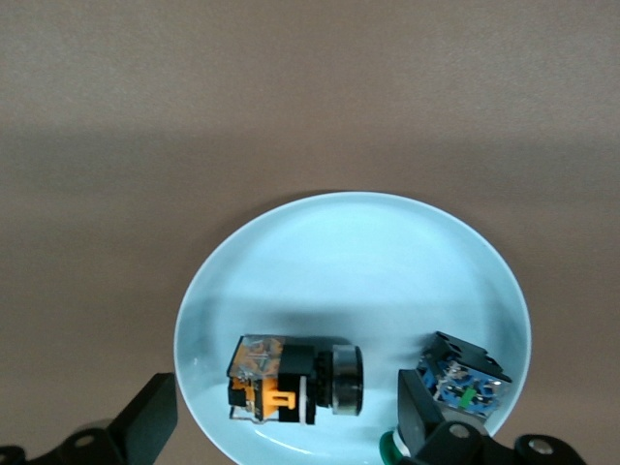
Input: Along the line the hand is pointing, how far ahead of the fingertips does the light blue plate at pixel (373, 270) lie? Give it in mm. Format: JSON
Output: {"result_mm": 37}
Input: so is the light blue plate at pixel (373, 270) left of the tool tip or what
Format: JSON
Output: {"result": false}
